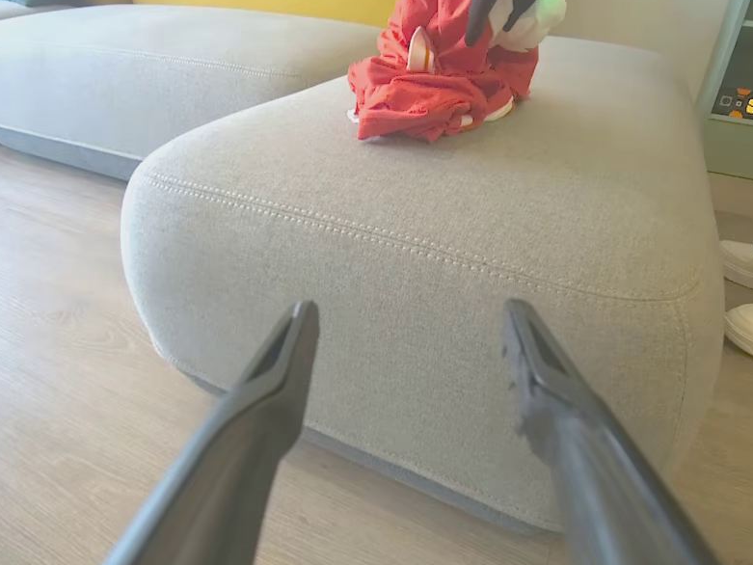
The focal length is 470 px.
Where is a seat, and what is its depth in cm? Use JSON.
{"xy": [427, 233], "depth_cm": 35.1}
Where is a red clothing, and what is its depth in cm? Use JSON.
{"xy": [435, 70], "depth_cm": 42.8}
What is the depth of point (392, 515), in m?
0.511
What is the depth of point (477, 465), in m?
0.390
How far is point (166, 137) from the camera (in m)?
0.939
